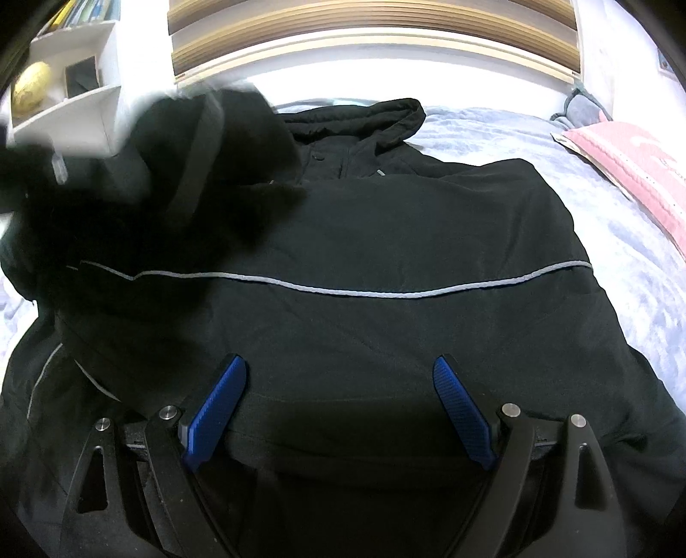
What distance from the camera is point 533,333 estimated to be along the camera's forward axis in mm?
106

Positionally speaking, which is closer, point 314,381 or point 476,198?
point 314,381

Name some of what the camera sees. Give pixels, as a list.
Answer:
- white shelf (64,99)
- pink pillow (635,172)
- black hooded jacket (386,241)
- raised sleeve (206,172)

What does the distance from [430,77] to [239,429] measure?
34.72 inches

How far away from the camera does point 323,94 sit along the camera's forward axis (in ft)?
2.137

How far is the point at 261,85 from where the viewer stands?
631mm

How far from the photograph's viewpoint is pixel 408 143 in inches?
15.86

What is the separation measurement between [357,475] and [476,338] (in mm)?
81

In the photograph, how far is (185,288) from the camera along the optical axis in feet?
0.488

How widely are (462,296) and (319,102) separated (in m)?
0.764

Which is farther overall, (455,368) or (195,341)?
(195,341)

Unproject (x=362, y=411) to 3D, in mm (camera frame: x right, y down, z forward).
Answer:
(8, 50, 95)

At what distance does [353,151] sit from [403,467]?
314mm

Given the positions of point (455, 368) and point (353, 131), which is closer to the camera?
point (455, 368)

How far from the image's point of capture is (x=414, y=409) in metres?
0.093

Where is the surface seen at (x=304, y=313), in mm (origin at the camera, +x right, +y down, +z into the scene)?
(-19, 15, 132)

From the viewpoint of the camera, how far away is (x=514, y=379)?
0.094 meters

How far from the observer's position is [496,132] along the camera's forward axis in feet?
1.494
